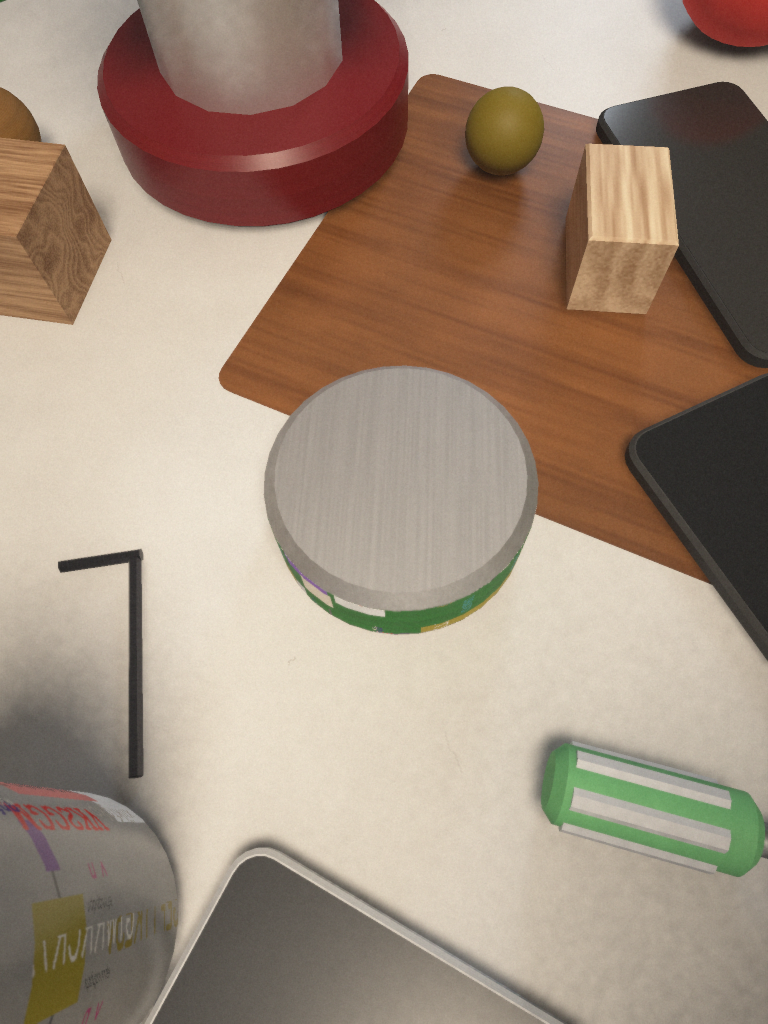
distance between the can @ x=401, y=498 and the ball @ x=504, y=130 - 18 cm
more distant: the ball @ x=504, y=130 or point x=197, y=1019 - the ball @ x=504, y=130
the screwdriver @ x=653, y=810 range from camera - 18 cm
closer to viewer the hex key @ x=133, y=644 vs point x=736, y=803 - point x=736, y=803
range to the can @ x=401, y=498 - 21 cm
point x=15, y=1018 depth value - 11 cm
